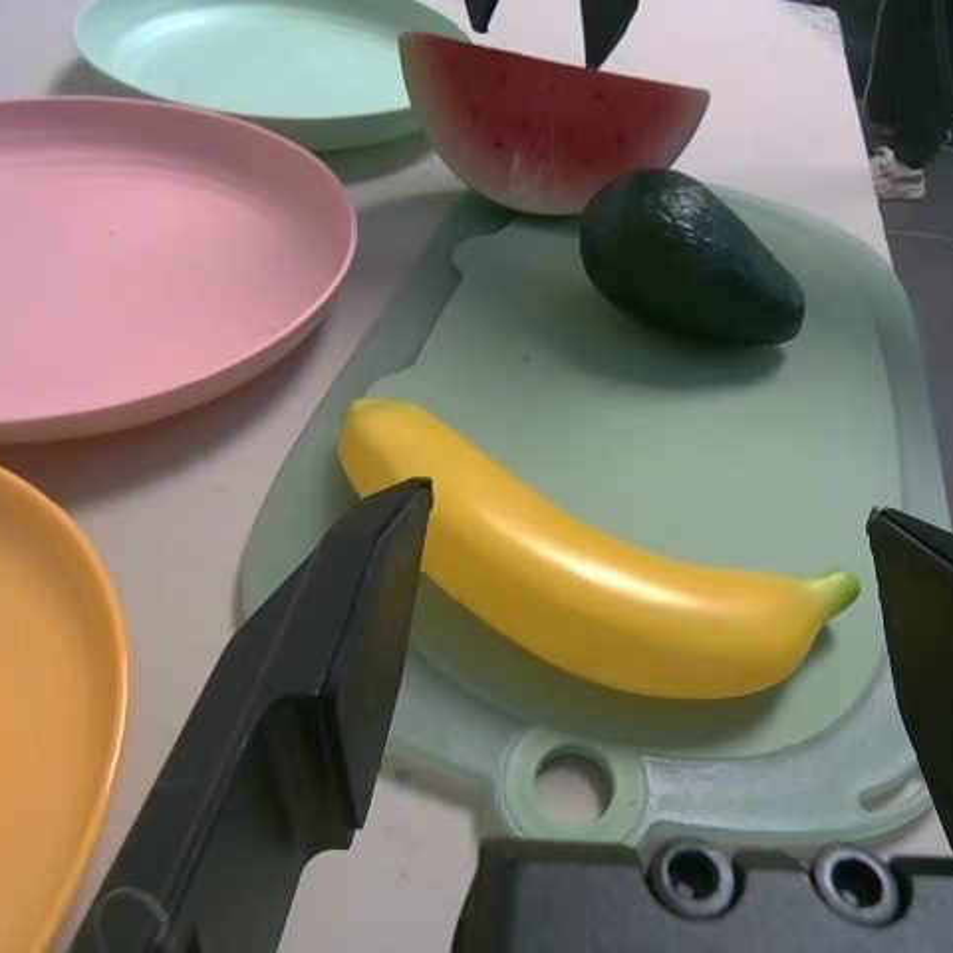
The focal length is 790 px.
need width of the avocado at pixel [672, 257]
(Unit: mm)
My estimate is 52 mm.
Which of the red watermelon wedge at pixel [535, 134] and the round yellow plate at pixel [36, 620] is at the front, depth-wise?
The nearer one is the round yellow plate.
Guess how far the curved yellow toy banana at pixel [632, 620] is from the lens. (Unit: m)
Approximately 0.19 m.
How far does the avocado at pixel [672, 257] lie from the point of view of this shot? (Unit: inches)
Looks like 11 in.
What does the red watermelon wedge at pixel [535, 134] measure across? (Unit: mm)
That'd be about 63 mm.
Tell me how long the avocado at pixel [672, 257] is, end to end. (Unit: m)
Maybe 0.08 m.
